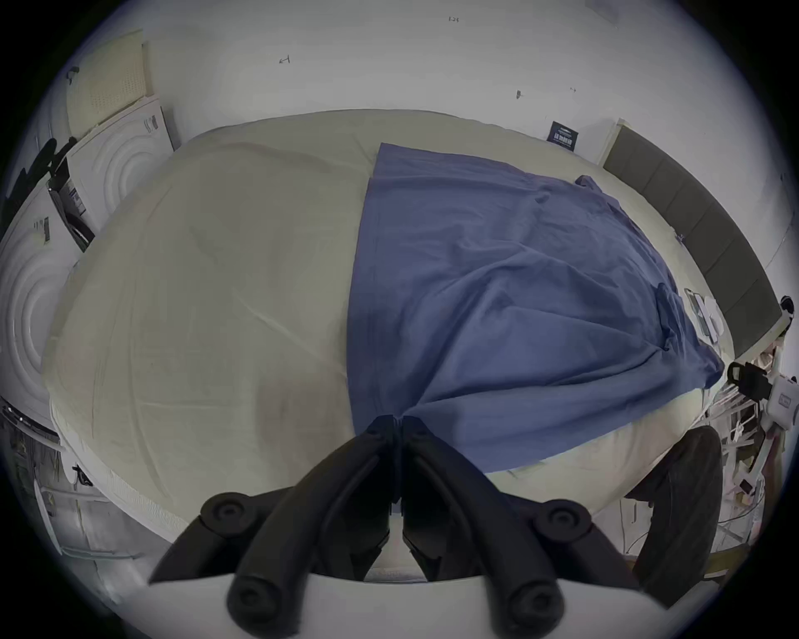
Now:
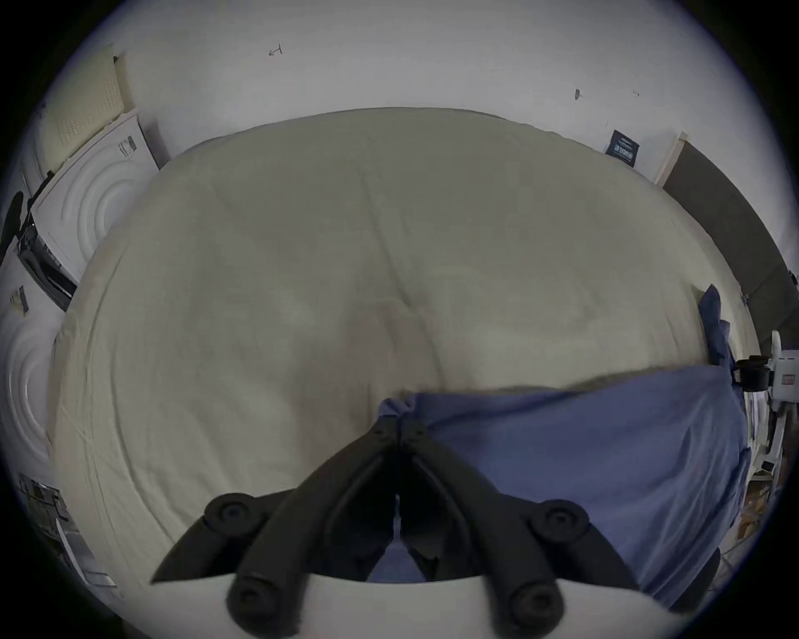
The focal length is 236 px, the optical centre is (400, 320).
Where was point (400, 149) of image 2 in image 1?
[377, 130]
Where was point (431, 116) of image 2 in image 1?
[399, 114]
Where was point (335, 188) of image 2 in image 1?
[342, 144]
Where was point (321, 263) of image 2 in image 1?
[340, 163]
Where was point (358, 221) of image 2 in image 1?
[356, 153]
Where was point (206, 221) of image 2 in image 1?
[260, 156]
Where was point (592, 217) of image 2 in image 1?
[495, 159]
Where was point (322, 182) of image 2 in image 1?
[334, 142]
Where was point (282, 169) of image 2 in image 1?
[305, 137]
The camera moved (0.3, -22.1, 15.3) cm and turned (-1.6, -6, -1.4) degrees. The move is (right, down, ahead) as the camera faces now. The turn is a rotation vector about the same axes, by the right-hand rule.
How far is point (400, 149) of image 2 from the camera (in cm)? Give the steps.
Match in image 1: (377, 130)
Lens distortion: too large to triangulate
Depth ~ 28.7 cm
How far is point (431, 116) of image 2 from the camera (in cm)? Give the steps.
Match in image 1: (399, 114)
Lens distortion: too large to triangulate
Depth ~ 42.7 cm
